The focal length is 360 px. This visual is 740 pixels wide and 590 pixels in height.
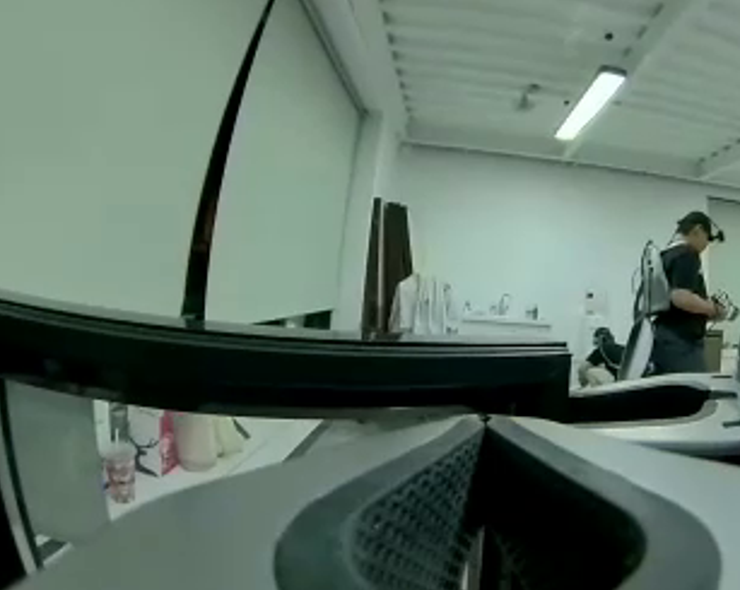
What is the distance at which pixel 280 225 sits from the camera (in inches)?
84.54

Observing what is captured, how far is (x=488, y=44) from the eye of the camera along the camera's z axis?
7.403ft

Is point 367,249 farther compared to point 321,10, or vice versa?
point 367,249

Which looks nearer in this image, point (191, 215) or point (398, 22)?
point (191, 215)

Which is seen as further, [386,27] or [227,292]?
[386,27]

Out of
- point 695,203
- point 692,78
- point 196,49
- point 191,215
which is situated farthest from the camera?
point 695,203

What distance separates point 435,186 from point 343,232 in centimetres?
139.6

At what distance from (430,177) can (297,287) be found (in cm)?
228.0

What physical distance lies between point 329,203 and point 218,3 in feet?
5.481

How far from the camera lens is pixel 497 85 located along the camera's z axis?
279.0 cm

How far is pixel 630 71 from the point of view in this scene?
185.6cm

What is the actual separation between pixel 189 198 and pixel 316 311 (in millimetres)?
1527

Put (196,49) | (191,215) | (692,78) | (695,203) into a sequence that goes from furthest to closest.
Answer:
1. (695,203)
2. (692,78)
3. (191,215)
4. (196,49)

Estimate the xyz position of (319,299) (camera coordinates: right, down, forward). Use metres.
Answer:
(-0.383, 0.038, 2.862)

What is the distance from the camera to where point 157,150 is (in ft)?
3.960

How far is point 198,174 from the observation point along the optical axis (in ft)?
4.794

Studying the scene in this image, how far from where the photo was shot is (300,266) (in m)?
2.470

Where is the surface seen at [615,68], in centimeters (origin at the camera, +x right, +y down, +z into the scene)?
(149.6, -145.7, 168.0)

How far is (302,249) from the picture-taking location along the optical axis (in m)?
2.472

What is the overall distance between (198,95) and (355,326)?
2.306 m

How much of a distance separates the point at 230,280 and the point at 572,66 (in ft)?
9.312

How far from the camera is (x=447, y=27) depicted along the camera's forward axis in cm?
217.8

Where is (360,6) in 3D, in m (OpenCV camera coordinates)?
(-0.172, -1.805, 1.944)
